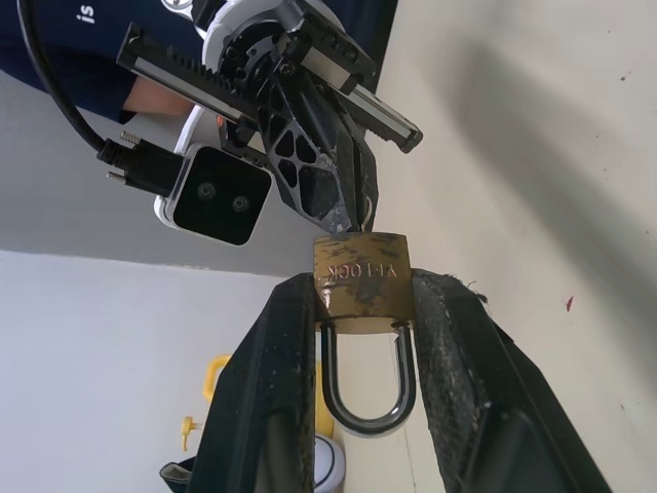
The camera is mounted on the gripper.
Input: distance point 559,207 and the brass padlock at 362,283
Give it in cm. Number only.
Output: 15.2
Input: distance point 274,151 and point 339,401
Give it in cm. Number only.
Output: 8.8
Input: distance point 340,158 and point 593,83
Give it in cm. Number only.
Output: 15.0
